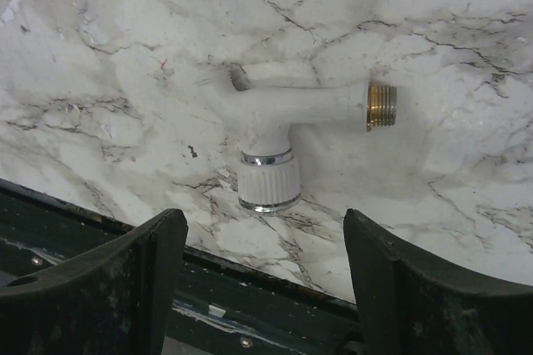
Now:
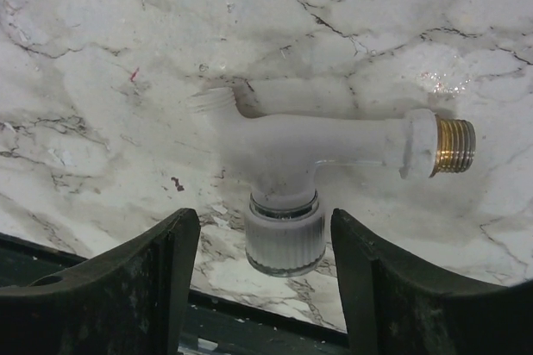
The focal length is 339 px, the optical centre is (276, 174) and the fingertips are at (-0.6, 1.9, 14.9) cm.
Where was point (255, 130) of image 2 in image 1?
[244, 98]
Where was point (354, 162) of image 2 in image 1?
[314, 120]
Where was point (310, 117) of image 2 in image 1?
[283, 88]
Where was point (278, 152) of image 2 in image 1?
[258, 112]
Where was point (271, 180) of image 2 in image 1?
[253, 133]
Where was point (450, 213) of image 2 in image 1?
[402, 172]
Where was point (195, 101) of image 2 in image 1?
[201, 76]
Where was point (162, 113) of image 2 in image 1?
[182, 93]
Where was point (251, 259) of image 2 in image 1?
[241, 200]
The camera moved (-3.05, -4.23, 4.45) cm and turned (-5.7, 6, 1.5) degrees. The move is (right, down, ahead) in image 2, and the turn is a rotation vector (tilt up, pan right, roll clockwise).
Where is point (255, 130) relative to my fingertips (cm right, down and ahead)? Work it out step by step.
Match in image 1: (244, 98)
Lens distortion: small
With the camera's turn undone = (244, 98) rotated by (5.7, -6, -1.5) degrees = (204, 61)
Shift in y = 61 - 130 = -69 px
Pixels from centre = 61 - 174 = -113 px
Depth = (focal length * move down - pixels from centre * move ahead) / shift = (339 * (-4.23) - (-113) * 4.45) / (-69) = (-1433.97 - (-502.85)) / (-69) = -931.12 / (-69) = 13.5 cm
Right of the camera = (x - centre x) * depth / focal length = (255 - 276) * 13.5 / 339 = -0.8 cm
Down from the camera = (y - centre y) * depth / focal length = (130 - 174) * 13.5 / 339 = -1.8 cm
From the fingertips = (right, down, depth) - fingertips = (-0.8, -1.8, 13.5) - (-0.6, 1.9, 14.9) = (-0.2, -3.7, -1.4) cm
Is that point where the fingertips would close? no
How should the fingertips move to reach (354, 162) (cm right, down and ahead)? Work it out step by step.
Match in image 1: (314, 120)
Lens distortion: small
With the camera's turn undone = (314, 120) rotated by (5.7, -6, -1.5) degrees = (277, 85)
Shift in x = 277 - 354 = -77 px
Pixels from centre = 277 - 276 = 1 px
Depth = (focal length * move right - pixels from centre * move ahead) / shift = (339 * (-3.05) - 1 * 4.45) / (-77) = (-1033.95 - 4.45) / (-77) = -1038.4 / (-77) = 13.5 cm
Right of the camera = (x - centre x) * depth / focal length = (354 - 276) * 13.5 / 339 = 3.1 cm
Down from the camera = (y - centre y) * depth / focal length = (162 - 174) * 13.5 / 339 = -0.5 cm
From the fingertips = (right, down, depth) - fingertips = (3.1, -0.5, 13.5) - (-0.6, 1.9, 14.9) = (3.7, -2.4, -1.4) cm
Is that point where the fingertips would close? no
